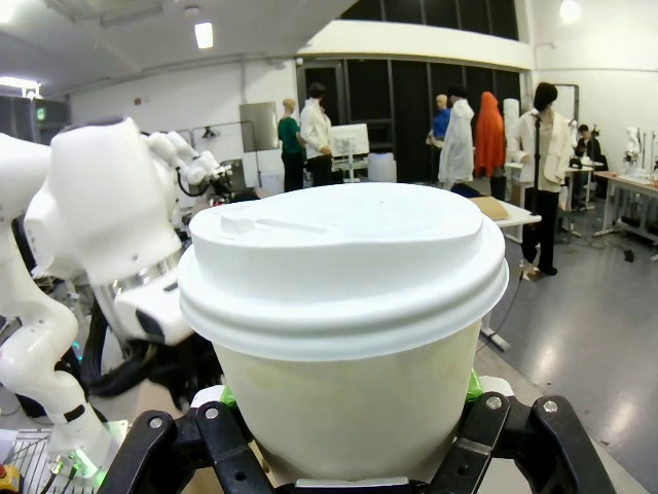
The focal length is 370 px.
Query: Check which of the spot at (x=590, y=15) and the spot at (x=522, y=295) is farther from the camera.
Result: the spot at (x=590, y=15)
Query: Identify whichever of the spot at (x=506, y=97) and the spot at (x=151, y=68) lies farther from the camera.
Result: the spot at (x=506, y=97)
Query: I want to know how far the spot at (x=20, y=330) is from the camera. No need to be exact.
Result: 0.6 m
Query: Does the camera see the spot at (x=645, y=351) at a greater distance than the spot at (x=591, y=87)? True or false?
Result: false
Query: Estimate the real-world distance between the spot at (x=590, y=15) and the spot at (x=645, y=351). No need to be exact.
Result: 6.4 m
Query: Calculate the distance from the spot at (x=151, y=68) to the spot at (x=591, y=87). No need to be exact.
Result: 7.9 m
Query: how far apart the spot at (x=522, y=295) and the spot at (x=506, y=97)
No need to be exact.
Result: 6.0 m
